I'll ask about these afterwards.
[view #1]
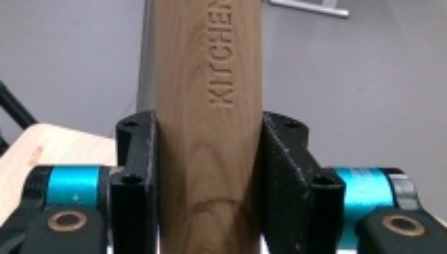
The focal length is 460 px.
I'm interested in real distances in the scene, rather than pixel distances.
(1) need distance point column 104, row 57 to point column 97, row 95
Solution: ~0.35 m
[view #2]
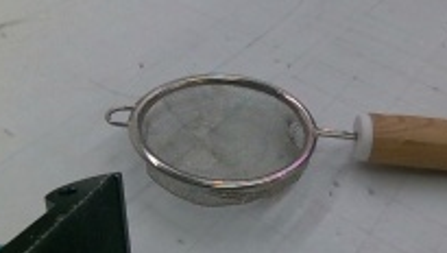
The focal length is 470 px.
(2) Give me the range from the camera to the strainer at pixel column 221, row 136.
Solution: ~0.20 m
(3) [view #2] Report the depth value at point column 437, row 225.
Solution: ~0.16 m
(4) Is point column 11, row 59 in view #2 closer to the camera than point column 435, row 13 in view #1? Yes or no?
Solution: Yes
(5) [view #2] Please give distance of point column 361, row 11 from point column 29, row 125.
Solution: ~0.19 m
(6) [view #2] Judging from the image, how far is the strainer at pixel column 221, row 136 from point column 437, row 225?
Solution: ~0.09 m
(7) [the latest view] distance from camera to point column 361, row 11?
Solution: ~0.28 m
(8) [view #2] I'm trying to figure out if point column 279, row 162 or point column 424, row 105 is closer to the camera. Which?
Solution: Point column 279, row 162
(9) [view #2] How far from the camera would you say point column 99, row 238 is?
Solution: ~0.08 m
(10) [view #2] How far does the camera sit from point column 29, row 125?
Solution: ~0.20 m
